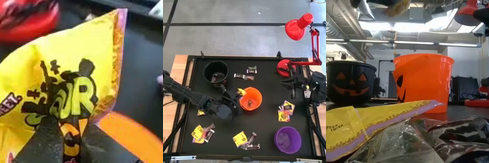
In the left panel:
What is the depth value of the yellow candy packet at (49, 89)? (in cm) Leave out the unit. 10.2
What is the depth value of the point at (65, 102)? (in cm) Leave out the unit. 10.0
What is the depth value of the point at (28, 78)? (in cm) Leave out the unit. 10.4
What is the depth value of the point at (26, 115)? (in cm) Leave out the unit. 10.5
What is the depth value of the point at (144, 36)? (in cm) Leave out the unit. 59.0
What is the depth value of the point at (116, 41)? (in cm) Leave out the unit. 11.1
